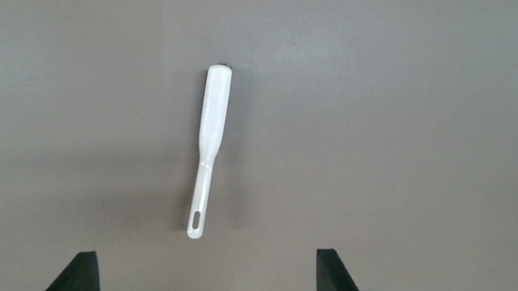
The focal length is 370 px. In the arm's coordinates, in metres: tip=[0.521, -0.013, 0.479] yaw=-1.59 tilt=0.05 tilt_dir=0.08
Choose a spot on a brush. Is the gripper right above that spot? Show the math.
Brush: at (209, 144)
Where the gripper would land: (225, 138)
Offset right in the picture ≈ -0.025 m
Offset up in the picture ≈ -0.005 m
Picture right, in the arm's axes = (cos(yaw), sin(yaw)) = (cos(-1.59), sin(-1.59)) = (-0.019, -1.000)
Picture up, in the arm's axes = (-sin(yaw), cos(yaw)) = (1.000, -0.019)
Move = offset right · picture right + offset up · picture up = -0.025 · (-0.019, -1.000) + (-0.005) · (1.000, -0.019) = (-0.005, 0.025) m
New position = tip + move = (0.521, -0.013) + (-0.005, 0.025) = (0.516, 0.012) m
Length of the move = √((-0.005)² + 0.025²) = 0.025 m
Lined up (within 0.02 m)? 0.025 ≥ 0.02, so no
